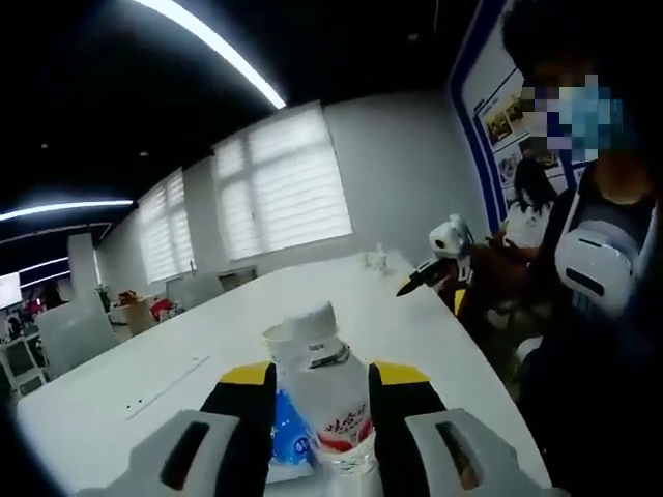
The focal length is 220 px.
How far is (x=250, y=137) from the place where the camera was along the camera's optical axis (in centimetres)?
246.8

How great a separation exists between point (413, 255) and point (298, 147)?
6.093 feet

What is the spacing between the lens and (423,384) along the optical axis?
7.5cm

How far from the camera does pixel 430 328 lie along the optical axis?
0.388 m

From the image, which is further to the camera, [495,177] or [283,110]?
[283,110]

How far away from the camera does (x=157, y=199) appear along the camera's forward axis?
292.2 cm

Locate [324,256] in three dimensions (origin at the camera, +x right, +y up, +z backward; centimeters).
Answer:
(-6.1, 7.0, -256.6)

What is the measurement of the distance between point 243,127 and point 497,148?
119.00 inches

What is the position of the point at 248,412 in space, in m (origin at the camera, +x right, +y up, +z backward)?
(-0.030, -0.055, -0.062)

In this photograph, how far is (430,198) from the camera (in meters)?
2.175

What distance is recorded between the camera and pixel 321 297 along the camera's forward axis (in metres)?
0.788

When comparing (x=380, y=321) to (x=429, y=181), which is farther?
(x=429, y=181)

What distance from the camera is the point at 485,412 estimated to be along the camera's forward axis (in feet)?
0.504

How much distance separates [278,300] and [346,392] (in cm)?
79.6

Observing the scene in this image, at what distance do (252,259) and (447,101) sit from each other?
10.605 feet

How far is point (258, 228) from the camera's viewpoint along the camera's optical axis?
266.3 centimetres

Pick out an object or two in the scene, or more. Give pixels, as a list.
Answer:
- water bottle [330, 399]
